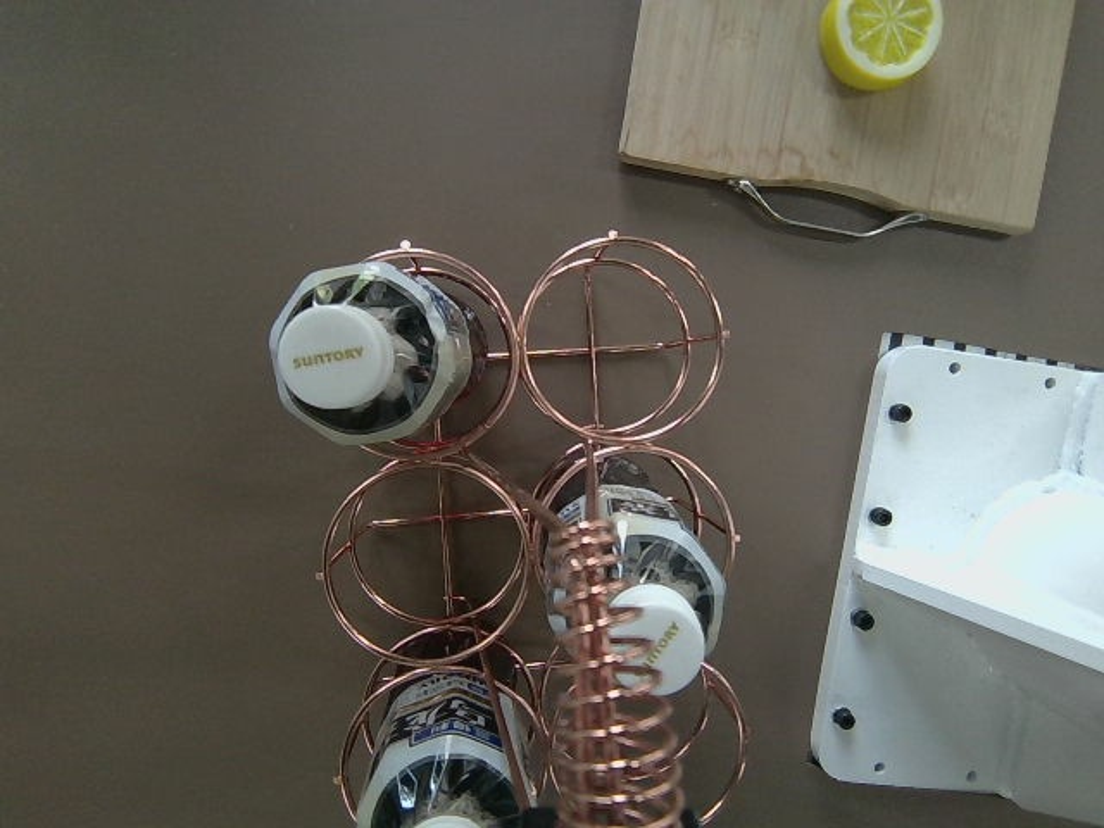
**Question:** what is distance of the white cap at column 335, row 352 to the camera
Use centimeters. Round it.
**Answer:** 24

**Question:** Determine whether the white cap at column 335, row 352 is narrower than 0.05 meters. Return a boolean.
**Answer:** True

